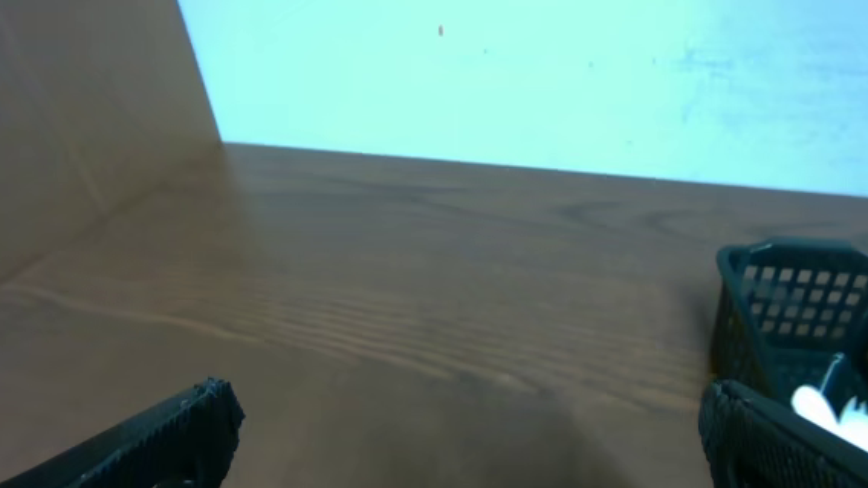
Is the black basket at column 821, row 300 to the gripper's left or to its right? Right.
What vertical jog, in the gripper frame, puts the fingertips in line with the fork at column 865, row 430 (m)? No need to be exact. Down by 0.17 m.
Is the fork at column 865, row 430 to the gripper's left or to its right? Right.
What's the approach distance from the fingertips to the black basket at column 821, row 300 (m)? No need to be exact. 0.22 m.
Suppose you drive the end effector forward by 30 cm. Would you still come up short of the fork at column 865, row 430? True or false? False.
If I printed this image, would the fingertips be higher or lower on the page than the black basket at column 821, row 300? Lower.
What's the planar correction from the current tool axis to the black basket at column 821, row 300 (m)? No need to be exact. Right by 0.26 m; down by 0.13 m.
